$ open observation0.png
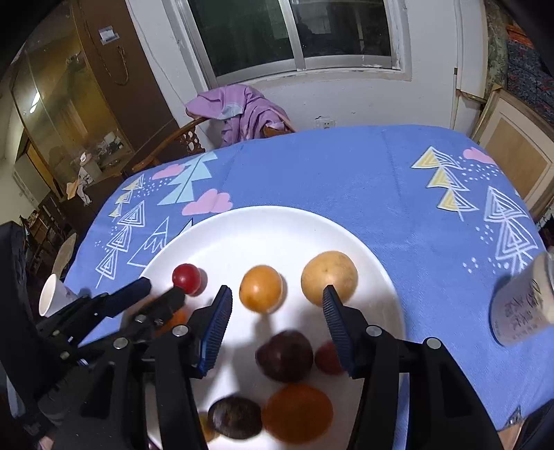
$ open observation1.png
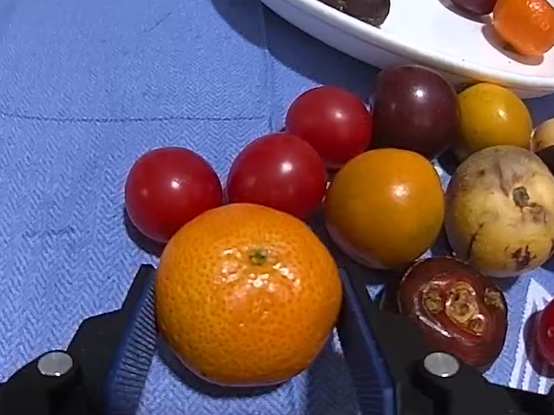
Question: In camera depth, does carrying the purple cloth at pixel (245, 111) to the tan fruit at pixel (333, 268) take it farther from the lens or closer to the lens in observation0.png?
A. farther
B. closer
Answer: B

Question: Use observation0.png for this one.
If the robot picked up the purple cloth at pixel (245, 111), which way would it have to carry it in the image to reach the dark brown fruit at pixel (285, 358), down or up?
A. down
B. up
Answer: A

